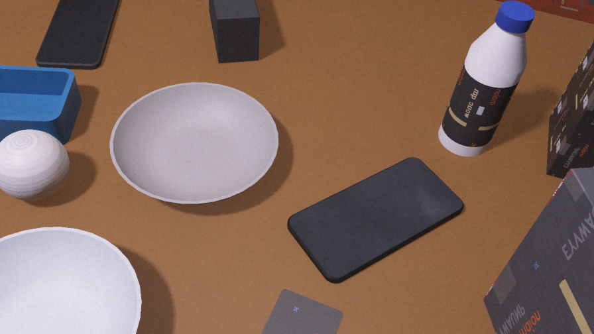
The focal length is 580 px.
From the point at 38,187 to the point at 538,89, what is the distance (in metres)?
0.548

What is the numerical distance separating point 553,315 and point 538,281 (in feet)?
0.082

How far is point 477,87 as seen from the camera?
532 mm

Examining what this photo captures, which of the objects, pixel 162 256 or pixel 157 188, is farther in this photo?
pixel 157 188

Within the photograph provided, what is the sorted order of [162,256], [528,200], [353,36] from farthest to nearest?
1. [353,36]
2. [528,200]
3. [162,256]

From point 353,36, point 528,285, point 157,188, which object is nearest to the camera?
point 528,285

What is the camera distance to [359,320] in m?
0.468

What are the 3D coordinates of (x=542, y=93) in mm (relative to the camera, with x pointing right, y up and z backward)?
(287, 86, -673)

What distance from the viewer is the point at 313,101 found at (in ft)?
2.082

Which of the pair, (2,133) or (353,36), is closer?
(2,133)

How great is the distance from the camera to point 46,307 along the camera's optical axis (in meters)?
0.451

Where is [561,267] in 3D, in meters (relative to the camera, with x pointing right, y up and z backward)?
(0.172, -0.065, -0.374)

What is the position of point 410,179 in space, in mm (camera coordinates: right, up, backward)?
(111, -13, -559)

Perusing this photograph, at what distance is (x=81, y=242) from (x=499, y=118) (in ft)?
1.312

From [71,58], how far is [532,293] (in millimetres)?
521

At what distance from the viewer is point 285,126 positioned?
60.5 cm

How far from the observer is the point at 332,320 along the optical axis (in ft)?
1.526

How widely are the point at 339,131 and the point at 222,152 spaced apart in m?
0.127

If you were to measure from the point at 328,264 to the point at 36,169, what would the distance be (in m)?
0.258

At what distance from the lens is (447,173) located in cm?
57.9

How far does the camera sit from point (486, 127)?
1.852ft

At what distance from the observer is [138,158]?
0.548m
